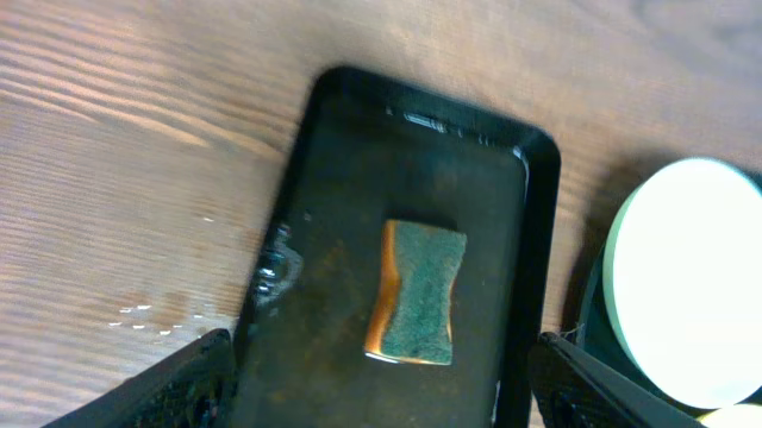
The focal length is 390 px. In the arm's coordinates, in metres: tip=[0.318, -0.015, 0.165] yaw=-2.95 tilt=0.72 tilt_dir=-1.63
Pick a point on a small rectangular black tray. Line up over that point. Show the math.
Small rectangular black tray: pixel (322, 296)
Going straight down, the gripper lands at: (325, 324)
Error right in the image ≈ -0.003 m
Error up in the image ≈ 0.018 m
Image right, in the arm's axes = (cos(yaw), sin(yaw)) = (cos(-2.95), sin(-2.95)) = (-0.982, -0.190)
Image up, in the arm's axes = (-sin(yaw), cos(yaw)) = (0.190, -0.982)
Move = error right × image right + error up × image up = -0.003 × (-0.982, -0.190) + 0.018 × (0.190, -0.982) = (0.006, -0.017) m
Target = tip + move = (0.318, -0.015) + (0.006, -0.017) = (0.324, -0.032) m
Length of the move = √(0.006² + (-0.017)²) = 0.018 m
Lined up before the move (within 0.02 m)? 0.018 < 0.02, so yes
